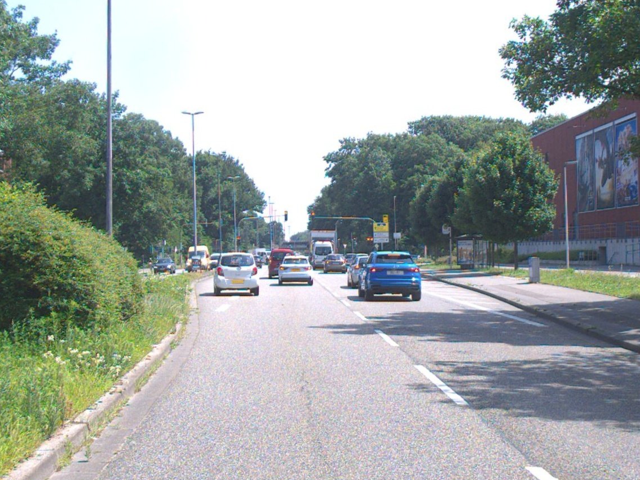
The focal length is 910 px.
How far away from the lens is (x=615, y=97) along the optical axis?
22670 millimetres

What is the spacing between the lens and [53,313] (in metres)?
10.8

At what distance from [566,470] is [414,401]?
306cm

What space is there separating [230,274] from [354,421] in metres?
24.6

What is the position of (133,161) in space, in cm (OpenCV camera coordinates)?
(-1631, -651, 7955)

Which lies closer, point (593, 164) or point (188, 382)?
point (188, 382)

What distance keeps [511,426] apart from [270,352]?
6.27 meters

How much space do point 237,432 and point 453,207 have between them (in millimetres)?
62671

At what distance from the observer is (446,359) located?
13381mm

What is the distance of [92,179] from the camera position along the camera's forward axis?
257ft

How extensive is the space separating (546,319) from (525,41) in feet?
21.8

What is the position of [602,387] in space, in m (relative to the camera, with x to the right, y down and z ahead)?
(3.26, 1.62, 10.51)

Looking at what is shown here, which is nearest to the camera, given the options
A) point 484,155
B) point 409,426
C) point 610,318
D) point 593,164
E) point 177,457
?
point 177,457

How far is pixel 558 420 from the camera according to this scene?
8357 millimetres

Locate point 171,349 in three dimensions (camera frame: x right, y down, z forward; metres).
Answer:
(-2.25, 1.58, 13.70)

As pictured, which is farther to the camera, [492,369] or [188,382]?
[492,369]

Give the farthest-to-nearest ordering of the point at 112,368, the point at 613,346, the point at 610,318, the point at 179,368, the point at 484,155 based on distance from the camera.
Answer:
the point at 484,155 > the point at 610,318 > the point at 613,346 > the point at 179,368 > the point at 112,368

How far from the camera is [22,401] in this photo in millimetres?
7112

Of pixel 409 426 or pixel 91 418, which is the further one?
pixel 409 426

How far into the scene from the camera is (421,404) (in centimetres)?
917

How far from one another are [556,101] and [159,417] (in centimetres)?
1903

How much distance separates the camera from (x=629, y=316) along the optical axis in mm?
20078

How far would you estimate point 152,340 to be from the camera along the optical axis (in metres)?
13.4
